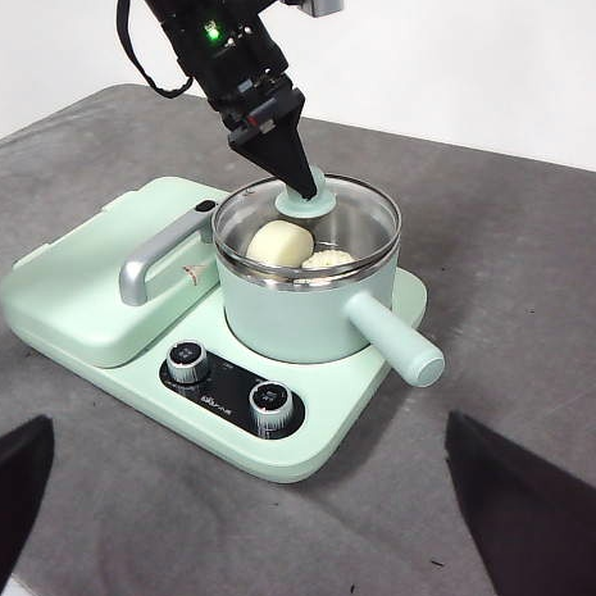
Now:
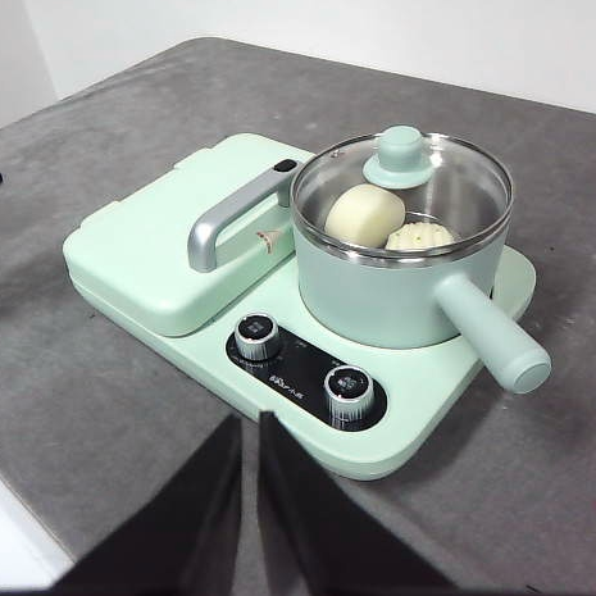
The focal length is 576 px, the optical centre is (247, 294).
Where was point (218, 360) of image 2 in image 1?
[153, 386]
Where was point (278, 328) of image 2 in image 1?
[206, 353]
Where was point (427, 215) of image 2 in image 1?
[333, 244]
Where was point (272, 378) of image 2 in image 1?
[203, 398]
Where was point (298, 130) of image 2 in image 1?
[217, 171]
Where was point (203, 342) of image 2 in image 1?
[138, 371]
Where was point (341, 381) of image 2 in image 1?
[264, 395]
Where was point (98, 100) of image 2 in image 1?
[22, 146]
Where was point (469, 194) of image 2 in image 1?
[365, 224]
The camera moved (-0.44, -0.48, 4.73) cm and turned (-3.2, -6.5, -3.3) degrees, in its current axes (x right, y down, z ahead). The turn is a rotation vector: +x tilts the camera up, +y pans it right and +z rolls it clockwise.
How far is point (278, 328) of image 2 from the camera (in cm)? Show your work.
Match in image 1: (206, 353)
Lens distortion: small
With the camera's turn undone = (206, 353) rotated by (3.2, 6.5, 3.3) degrees = (269, 320)
Shift in x = 269 - 278 = -9 px, too small to triangulate
Depth by eye ~ 43.0 cm
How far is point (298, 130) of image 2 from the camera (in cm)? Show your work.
Match in image 1: (217, 171)
Lens distortion: small
With the camera's turn undone = (217, 171) rotated by (3.2, 6.5, 3.3) degrees = (291, 137)
Shift in x = 291 - 298 = -7 px, too small to triangulate
Depth by eye ~ 80.1 cm
